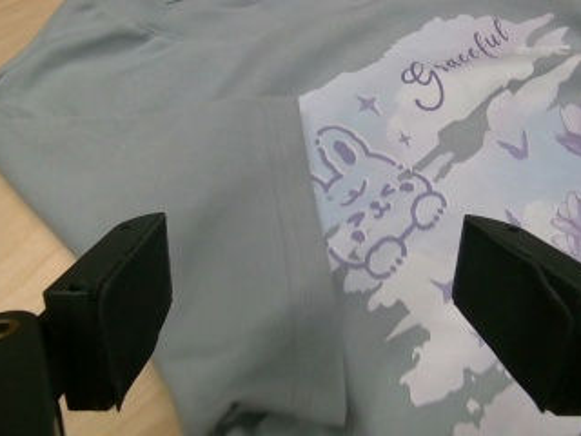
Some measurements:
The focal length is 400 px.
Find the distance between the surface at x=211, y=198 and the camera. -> Its depth is about 184 millimeters.
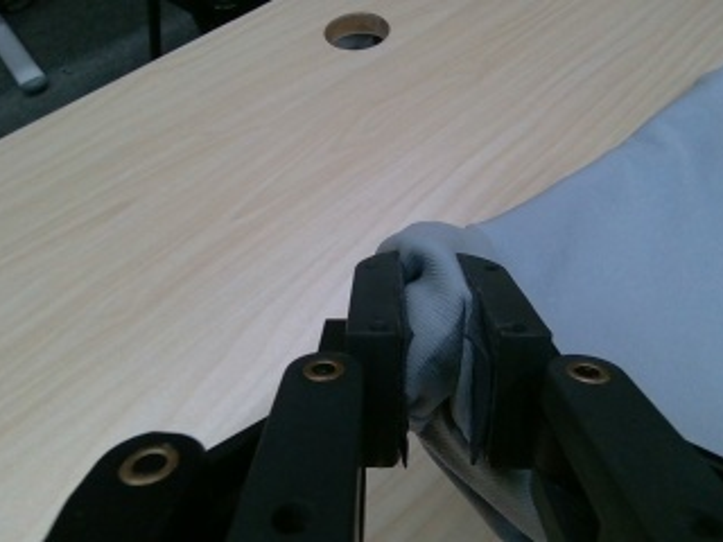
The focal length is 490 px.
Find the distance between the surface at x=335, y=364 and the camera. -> Its depth is about 74 millimeters.
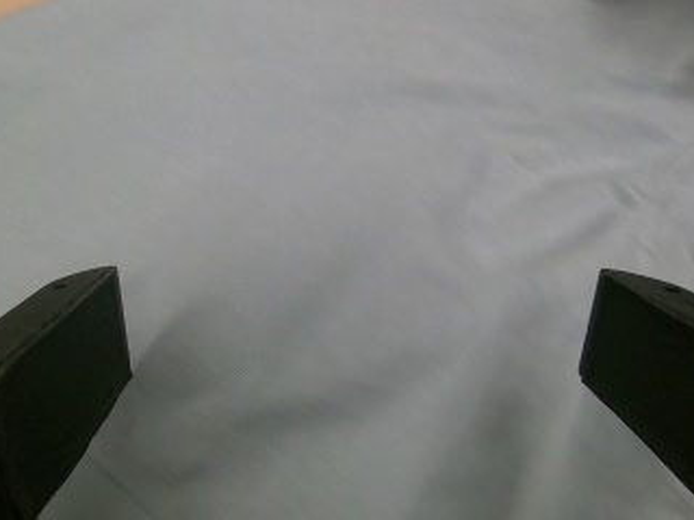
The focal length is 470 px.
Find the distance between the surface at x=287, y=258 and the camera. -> Its depth is about 134 millimeters.
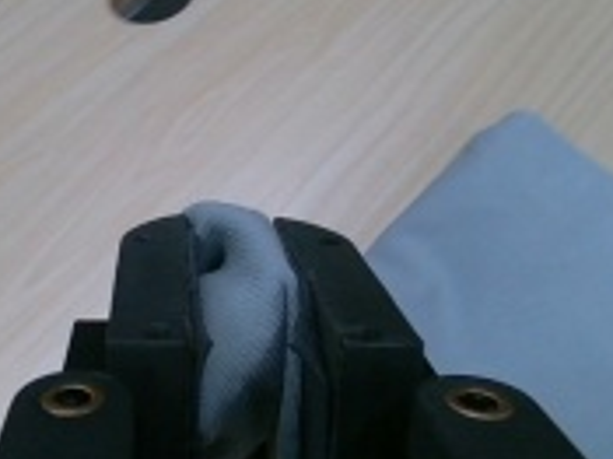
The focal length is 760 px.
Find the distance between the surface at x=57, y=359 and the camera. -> Its depth is about 304 millimeters.
